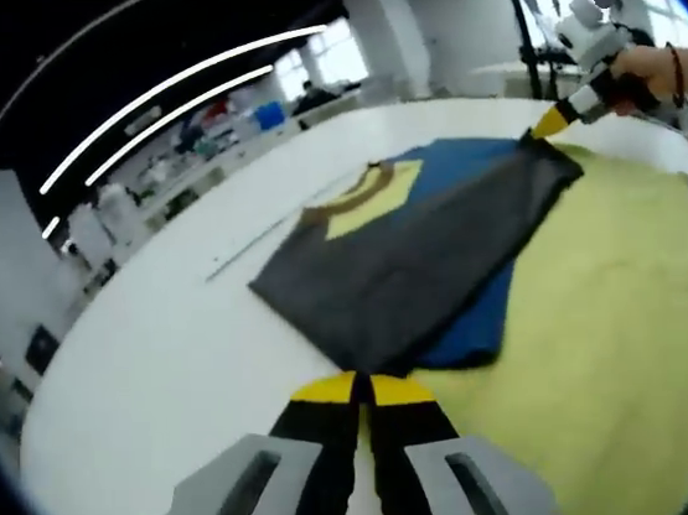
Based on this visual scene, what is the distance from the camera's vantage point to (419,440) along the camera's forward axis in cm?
5.9

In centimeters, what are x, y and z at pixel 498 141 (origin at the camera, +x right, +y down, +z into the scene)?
(19.2, -14.8, 26.6)

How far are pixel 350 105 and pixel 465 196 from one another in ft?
8.723

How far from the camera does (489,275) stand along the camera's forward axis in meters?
0.138

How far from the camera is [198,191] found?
3984 mm

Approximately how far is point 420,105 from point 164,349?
777 millimetres

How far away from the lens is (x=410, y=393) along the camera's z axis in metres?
0.086

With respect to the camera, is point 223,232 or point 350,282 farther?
point 223,232

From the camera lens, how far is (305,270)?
0.209 metres

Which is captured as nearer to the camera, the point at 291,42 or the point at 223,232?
the point at 223,232

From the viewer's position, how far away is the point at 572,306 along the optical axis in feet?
0.326

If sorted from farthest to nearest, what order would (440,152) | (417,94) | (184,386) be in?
(417,94) > (440,152) > (184,386)

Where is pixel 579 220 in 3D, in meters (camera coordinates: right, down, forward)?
(0.174, -0.029, 0.136)

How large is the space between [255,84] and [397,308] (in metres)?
6.829

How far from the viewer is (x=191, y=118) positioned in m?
4.643

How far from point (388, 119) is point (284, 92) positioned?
5.983m

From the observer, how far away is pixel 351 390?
92mm

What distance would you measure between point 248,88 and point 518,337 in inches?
268.57

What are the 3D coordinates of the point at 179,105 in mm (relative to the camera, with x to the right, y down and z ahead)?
(-3831, -3472, 4415)

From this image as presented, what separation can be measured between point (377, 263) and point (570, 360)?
0.452ft

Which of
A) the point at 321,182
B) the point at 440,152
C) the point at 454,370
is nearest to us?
the point at 454,370

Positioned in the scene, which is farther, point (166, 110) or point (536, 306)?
point (166, 110)

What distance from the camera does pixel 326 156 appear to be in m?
0.486
